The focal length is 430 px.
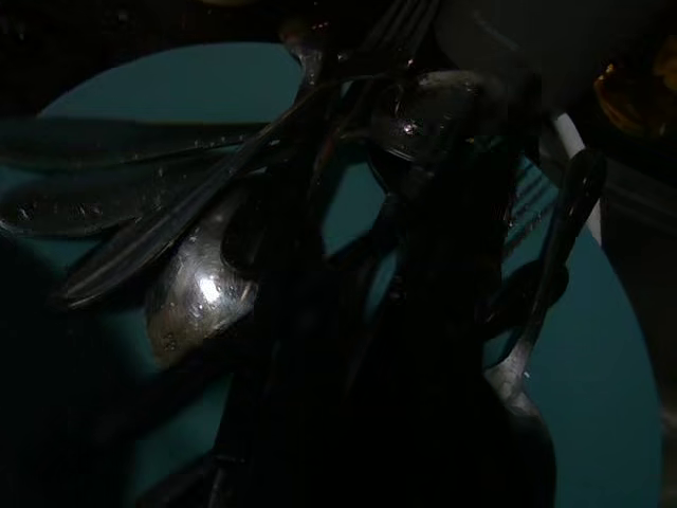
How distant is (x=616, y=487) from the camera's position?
0.417 feet

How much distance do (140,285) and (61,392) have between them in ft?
0.102

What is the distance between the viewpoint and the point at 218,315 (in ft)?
0.370

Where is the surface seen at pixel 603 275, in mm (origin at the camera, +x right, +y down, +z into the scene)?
(105, 10, 168)

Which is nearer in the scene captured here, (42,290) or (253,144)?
(42,290)

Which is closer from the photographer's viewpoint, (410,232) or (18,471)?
(18,471)

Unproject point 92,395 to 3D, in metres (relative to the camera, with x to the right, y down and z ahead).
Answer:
(-0.058, 0.034, 0.101)

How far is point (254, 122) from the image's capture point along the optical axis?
0.496 ft

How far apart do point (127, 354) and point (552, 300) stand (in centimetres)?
14.3

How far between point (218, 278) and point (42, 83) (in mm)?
116

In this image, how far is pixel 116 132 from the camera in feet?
0.440

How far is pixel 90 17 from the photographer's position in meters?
0.189

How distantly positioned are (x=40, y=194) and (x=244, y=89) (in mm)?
80

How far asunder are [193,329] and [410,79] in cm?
11.0

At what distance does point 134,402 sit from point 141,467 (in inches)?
0.58

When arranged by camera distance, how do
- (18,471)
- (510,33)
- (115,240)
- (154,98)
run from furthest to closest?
(510,33) > (154,98) > (115,240) > (18,471)

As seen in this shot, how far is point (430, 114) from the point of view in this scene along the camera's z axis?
149mm

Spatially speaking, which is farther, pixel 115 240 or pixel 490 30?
pixel 490 30

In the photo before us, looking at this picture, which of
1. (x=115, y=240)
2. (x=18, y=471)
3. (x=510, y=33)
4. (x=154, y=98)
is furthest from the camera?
(x=510, y=33)

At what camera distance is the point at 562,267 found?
0.166m

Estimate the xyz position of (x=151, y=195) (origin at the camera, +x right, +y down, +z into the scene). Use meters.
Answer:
(-0.055, -0.016, 0.127)

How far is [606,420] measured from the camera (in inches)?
5.46

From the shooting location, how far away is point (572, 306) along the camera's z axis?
159mm
